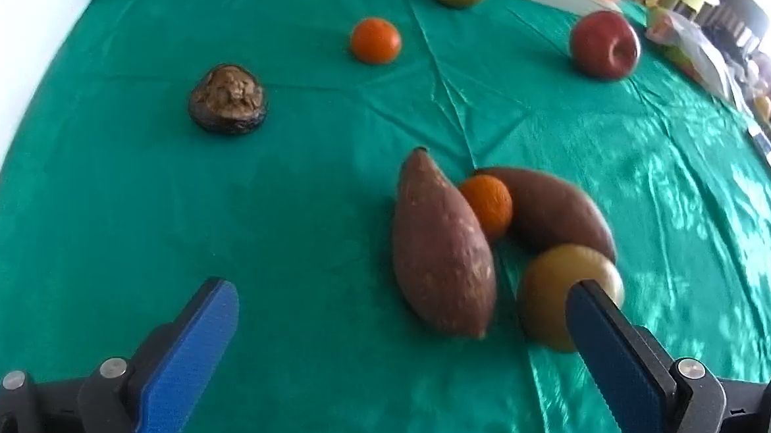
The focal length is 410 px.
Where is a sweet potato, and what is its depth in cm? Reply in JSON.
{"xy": [443, 258], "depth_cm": 15.0}
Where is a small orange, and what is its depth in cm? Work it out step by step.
Pixel: (487, 195)
Edges: (475, 175), (506, 229)
Apparent size = √((506 - 475)² + (229 - 175)²) = 62 px
Actual size ≈ 3.0 cm
Depth = focal length · actual size / apparent size = 410 · 3.0 / 62 = 19.8 cm
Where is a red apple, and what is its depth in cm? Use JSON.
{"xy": [604, 44], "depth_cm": 31.6}
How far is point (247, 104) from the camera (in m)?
0.193
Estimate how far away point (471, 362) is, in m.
0.161
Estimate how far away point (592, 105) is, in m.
0.320
